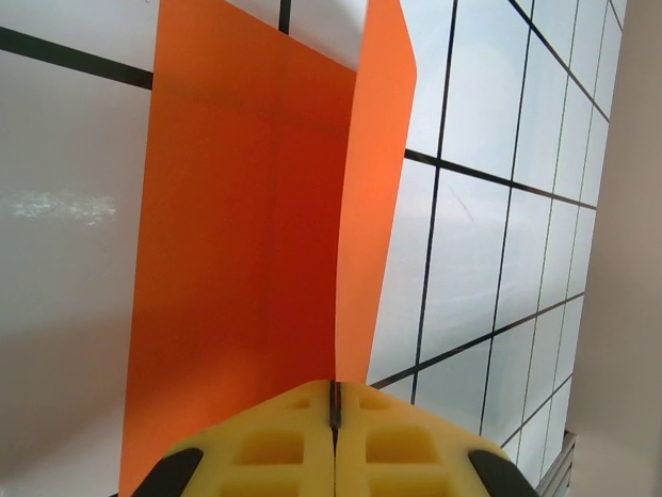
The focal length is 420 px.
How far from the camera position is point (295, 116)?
0.129 meters

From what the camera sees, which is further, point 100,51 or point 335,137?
point 335,137

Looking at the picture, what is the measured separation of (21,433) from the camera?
8.5 centimetres

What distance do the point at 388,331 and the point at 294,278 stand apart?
0.213ft

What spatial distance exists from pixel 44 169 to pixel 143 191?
0.020 meters

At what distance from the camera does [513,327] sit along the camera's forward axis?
1.030 feet

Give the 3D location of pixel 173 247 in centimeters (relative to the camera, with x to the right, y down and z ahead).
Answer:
(-3.9, 0.0, 10.5)

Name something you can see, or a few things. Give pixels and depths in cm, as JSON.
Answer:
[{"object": "sheet", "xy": [246, 236], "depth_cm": 12.1}]

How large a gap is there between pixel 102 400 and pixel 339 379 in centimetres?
7.7

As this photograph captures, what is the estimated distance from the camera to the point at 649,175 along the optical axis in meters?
0.500

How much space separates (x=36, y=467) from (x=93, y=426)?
12 mm

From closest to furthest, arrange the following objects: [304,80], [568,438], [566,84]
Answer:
[304,80]
[566,84]
[568,438]

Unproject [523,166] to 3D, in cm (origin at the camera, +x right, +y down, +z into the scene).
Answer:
(13.2, -5.6, 28.7)

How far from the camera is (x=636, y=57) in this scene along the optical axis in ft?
1.635

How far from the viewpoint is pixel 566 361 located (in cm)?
47.3

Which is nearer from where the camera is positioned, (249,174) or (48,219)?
(48,219)

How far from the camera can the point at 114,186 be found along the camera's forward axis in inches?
3.64

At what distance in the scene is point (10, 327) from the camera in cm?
8.1
